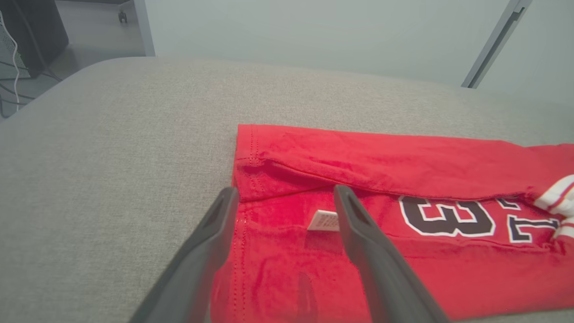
- What depth would a depth sensor at the camera report for the spot at (466, 224)? Use a full sentence.
- The distance between the camera and the spot at (466, 224) comes out to 20 cm.
- Give an estimate of the distance between the spot at (485, 224) and the spot at (326, 292). Use a full sentence.
- The direct distance between the spot at (485, 224) and the spot at (326, 292) works out to 15 cm.
- the depth at the spot at (548, 274)? Use a full sentence.
- Relative to the camera, the spot at (548, 274) sits at a depth of 17 cm.
- Looking from the camera, how much further away is the spot at (400, 87) than the spot at (326, 292)? Use a full sentence.
- Along the optical axis, the spot at (400, 87) is offset behind the spot at (326, 292) by 25 cm.
- closer to camera: the spot at (348, 95) or the spot at (485, 224)? Use a full sentence.
- When the spot at (348, 95) and the spot at (485, 224) are compared by distance to the camera, the closer is the spot at (485, 224).
